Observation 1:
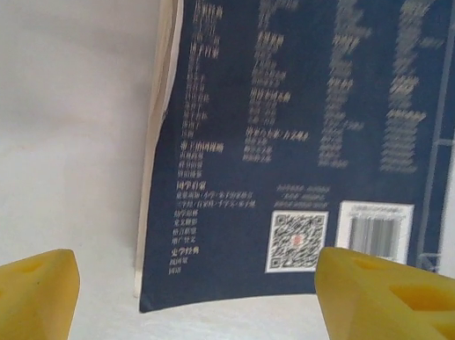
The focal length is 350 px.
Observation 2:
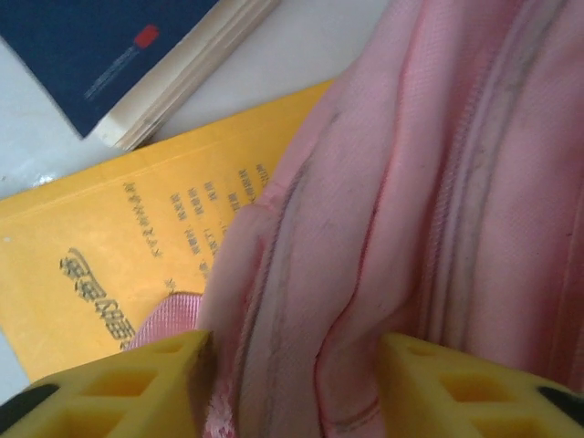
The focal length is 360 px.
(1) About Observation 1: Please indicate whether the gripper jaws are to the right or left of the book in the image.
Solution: left
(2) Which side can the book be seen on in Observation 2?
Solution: left
